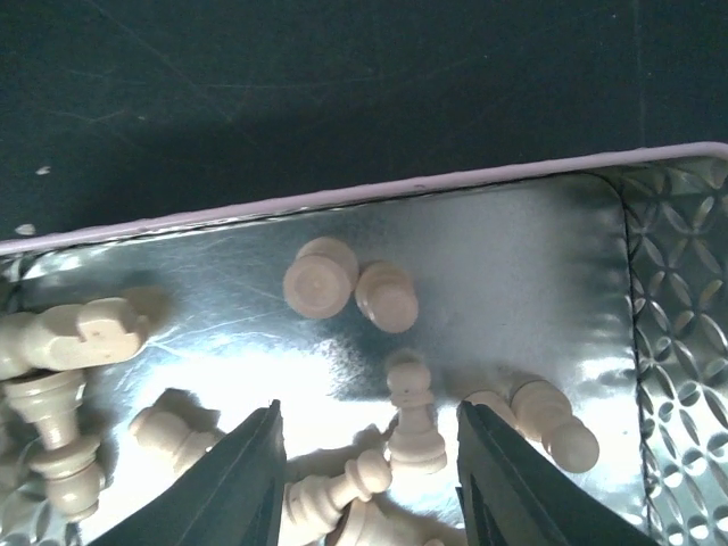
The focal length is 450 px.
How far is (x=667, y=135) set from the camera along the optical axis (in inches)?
4.80

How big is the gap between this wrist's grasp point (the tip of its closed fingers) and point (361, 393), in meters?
0.032

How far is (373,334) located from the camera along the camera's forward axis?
12.5 centimetres

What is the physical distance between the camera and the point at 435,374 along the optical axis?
12.7 centimetres

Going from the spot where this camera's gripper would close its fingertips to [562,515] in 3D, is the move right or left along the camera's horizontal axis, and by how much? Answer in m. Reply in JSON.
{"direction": "right", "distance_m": 0.021}

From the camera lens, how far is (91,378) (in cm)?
12.5

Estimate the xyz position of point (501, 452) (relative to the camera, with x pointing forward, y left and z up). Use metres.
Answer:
(0.068, -0.022, -0.027)

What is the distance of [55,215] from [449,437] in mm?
129

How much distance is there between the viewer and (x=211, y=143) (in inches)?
4.79

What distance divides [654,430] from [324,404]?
93 mm

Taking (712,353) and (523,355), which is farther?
(523,355)

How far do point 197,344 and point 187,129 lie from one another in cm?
5.9

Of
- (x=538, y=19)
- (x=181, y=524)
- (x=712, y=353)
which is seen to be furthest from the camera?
(x=538, y=19)

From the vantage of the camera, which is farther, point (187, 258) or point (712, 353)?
point (187, 258)

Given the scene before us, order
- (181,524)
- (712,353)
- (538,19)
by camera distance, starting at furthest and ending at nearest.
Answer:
(538,19) > (712,353) > (181,524)

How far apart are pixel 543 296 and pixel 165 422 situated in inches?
4.35

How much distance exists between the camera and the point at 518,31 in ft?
0.389

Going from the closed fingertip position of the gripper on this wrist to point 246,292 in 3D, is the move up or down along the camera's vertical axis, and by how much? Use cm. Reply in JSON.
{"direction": "up", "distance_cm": 2.8}

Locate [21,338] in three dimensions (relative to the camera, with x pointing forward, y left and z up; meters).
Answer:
(0.107, 0.083, -0.016)

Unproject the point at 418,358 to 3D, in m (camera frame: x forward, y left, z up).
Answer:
(0.126, -0.017, -0.024)

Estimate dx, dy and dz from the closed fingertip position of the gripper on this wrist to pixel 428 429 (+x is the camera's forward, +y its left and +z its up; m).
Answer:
(0.025, -0.016, -0.009)

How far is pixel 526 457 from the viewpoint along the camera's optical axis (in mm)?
66

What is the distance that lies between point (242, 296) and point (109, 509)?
7.5 centimetres

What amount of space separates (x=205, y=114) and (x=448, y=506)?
13.2cm

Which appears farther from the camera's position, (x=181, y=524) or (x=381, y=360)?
(x=381, y=360)

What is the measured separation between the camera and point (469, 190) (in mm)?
121

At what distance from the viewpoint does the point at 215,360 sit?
0.412 ft
